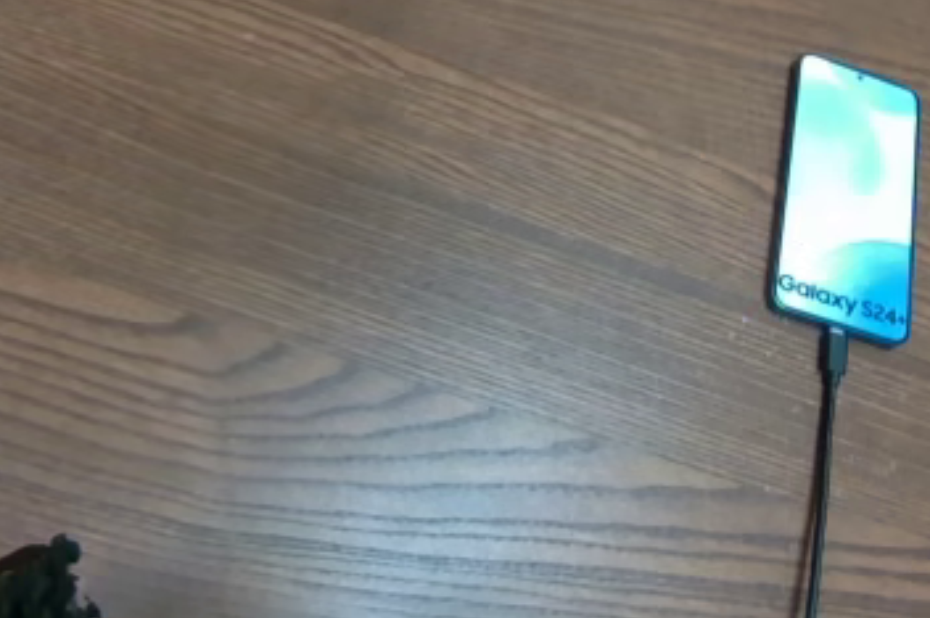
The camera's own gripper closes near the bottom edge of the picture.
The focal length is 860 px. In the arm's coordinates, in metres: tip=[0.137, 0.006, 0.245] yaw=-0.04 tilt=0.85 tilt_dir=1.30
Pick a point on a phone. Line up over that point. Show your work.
Phone: at (844, 265)
Going straight down, the gripper lands at: (318, 609)
Gap right in the image ≈ 0.246 m
Gap up in the image ≈ 0.164 m
Image right, in the arm's axes = (cos(yaw), sin(yaw)) = (cos(-0.04), sin(-0.04)) = (0.999, -0.040)
Image up, in the arm's axes = (-sin(yaw), cos(yaw)) = (0.040, 0.999)
Move = gap right * image right + gap up * image up = 0.246 * (0.999, -0.040) + 0.164 * (0.040, 0.999) = (0.252, 0.154) m
New position = tip + move = (0.137, 0.006) + (0.252, 0.154) = (0.389, 0.160) m
Distance to move = sqrt(0.252^2 + 0.154^2) = 0.295 m
Lined up to begin with (within 0.02 m)? 0.295 >= 0.02, so no
